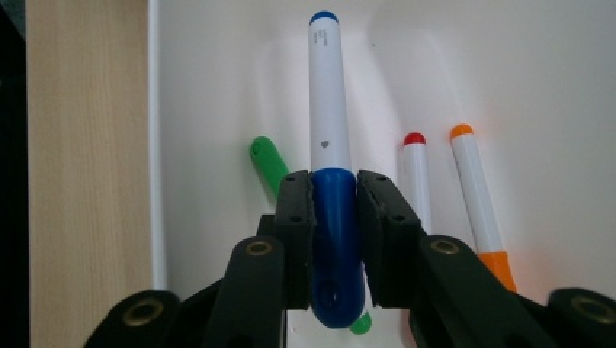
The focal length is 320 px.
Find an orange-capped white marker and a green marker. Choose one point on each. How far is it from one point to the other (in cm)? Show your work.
Orange-capped white marker: at (477, 196), depth: about 19.9 cm
Green marker: at (269, 166), depth: about 20.1 cm
Gap in the image plane: about 13.3 cm
Depth gap = 20.1 - 19.9 = 0.2 cm
Straight-line distance = sqrt(gap in the image plane^2 + depth gap^2) = sqrt(13.3^2 + 0.2^2) = 13.3 cm
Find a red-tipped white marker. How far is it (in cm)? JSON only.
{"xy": [417, 180], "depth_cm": 20.7}
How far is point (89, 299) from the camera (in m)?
0.19
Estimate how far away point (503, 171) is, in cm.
20.9
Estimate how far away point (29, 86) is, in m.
0.23
